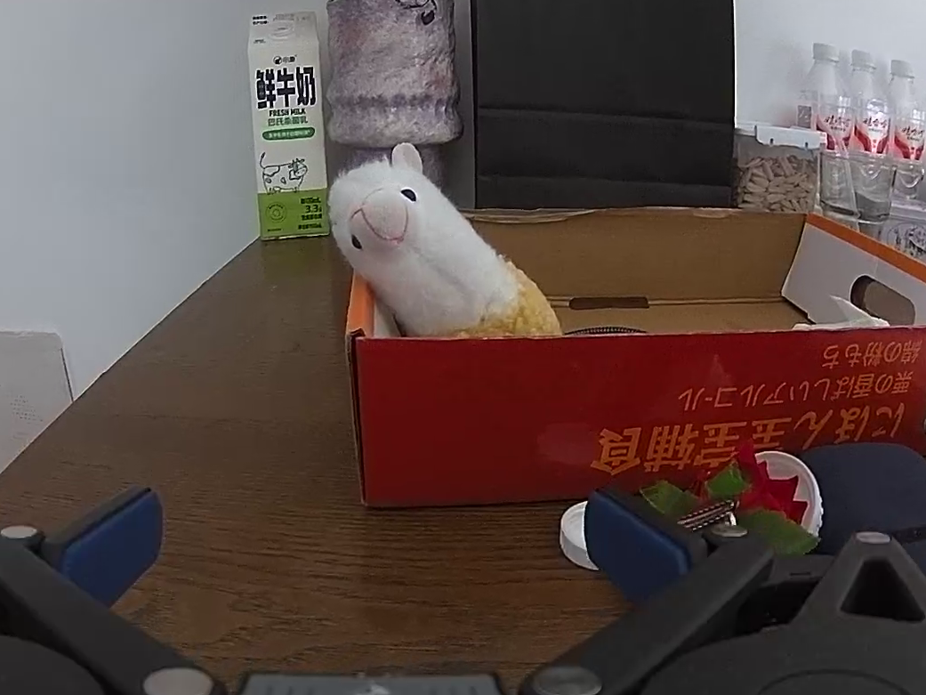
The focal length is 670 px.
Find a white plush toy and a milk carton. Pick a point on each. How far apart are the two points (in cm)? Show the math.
White plush toy: pixel (426, 264), depth ~ 25.6 cm
Milk carton: pixel (283, 43), depth ~ 61.4 cm
Gap across the image ~ 28.0 cm
Depth gap = 61.4 - 25.6 = 35.8 cm
Straight-line distance = sqrt(gap across the image**2 + depth gap**2) = sqrt(28.0**2 + 35.8**2) = 45.4 cm
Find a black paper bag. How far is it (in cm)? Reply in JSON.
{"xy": [604, 23], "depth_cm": 55.2}
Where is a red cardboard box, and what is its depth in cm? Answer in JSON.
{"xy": [456, 421], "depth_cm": 23.0}
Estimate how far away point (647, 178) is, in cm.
59.0
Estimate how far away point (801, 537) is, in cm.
14.2
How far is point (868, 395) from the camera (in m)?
0.22
